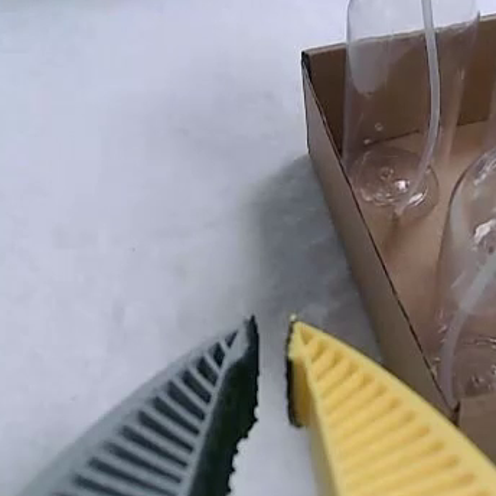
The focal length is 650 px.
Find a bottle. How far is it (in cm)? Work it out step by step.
Location: (413, 15)
Opposite edges: (348, 35), (473, 39)
Size in pixels = sqrt((473 - 348)^2 + (39 - 35)^2) = 125 px
Actual size ≈ 4.3 cm
Distance = focal length * actual size / size in pixels = 650 * 4.3 / 125 = 22.4 cm
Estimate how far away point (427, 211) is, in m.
0.285
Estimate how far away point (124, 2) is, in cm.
40.0
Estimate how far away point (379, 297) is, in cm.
21.3
